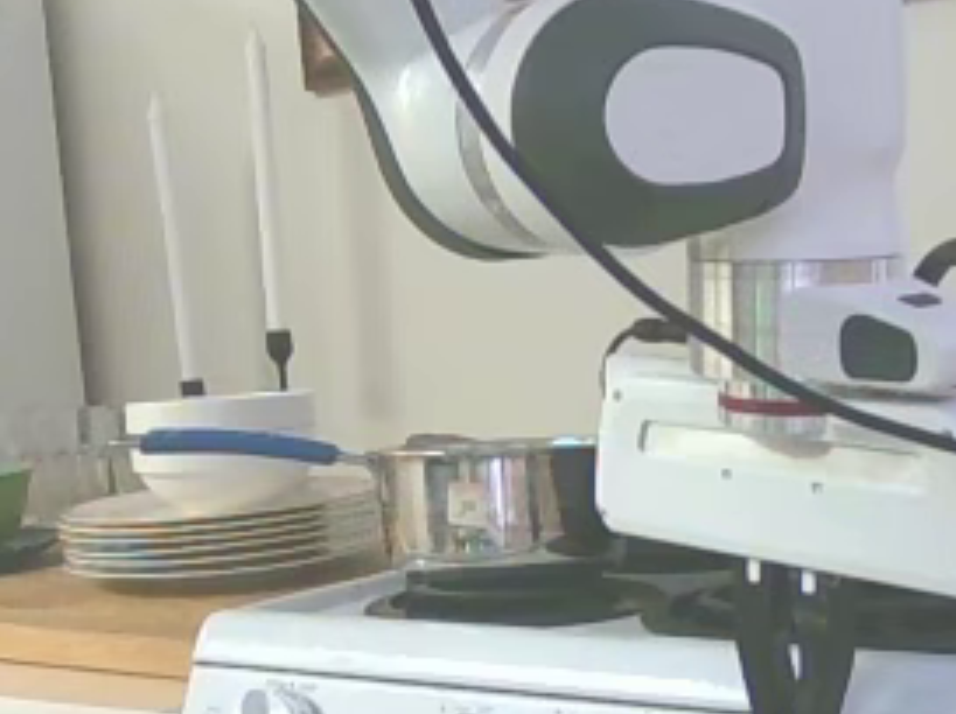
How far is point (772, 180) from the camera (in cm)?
47.9
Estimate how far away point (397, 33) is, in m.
0.537
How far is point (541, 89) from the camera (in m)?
0.449
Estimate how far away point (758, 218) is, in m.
0.495
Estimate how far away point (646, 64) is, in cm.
45.1
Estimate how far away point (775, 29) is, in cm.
48.0
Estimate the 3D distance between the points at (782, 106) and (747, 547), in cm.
18.5
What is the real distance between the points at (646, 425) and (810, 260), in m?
0.124
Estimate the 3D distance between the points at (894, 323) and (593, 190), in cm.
12.2
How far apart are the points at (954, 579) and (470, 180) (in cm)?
22.9
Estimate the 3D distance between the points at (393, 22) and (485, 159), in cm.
9.7
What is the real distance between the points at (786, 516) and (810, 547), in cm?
1.7
